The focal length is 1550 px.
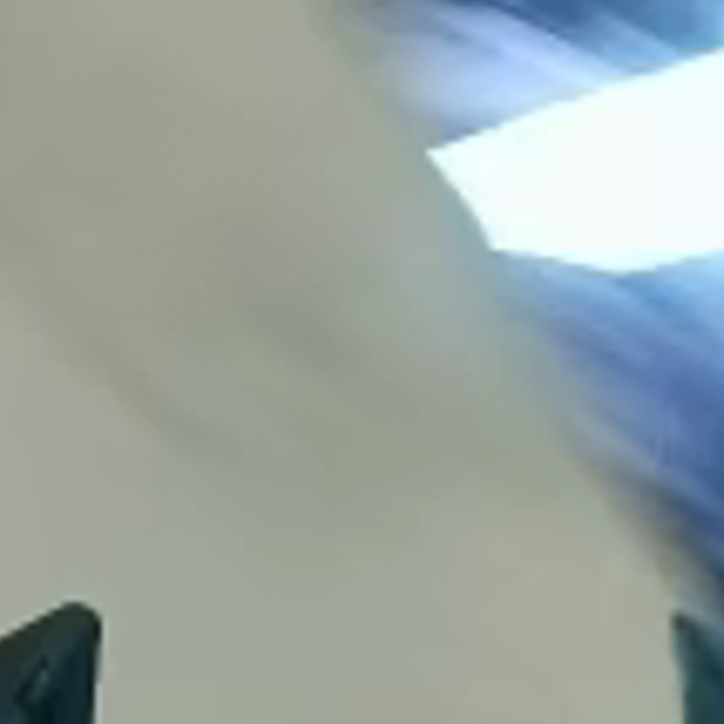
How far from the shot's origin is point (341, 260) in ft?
1.077

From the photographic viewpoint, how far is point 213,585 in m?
0.381

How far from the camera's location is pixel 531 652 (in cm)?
34.7

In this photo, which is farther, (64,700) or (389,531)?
(389,531)

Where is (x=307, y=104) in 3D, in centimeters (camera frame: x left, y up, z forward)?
(1.1, 5.2, 31.8)

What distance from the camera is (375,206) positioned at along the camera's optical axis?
32.0cm

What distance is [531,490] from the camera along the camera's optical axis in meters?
0.330

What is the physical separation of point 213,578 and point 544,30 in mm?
162

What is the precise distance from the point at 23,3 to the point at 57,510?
12.8 cm

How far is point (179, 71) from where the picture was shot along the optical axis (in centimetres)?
32.8

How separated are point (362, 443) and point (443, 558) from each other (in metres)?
0.032

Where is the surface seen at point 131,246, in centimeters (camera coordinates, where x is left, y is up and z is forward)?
(5.2, 2.6, 35.2)

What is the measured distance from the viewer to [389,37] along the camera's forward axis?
30.5 centimetres

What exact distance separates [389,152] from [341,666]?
0.131m

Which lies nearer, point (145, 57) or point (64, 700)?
point (64, 700)

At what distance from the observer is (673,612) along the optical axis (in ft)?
1.069

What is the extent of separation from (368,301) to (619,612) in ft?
0.281

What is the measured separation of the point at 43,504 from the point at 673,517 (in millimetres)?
165

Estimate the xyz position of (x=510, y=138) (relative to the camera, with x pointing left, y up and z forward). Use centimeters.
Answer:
(-2.9, 4.3, 30.1)

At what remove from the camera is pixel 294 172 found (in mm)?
325

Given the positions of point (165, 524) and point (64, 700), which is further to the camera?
point (165, 524)
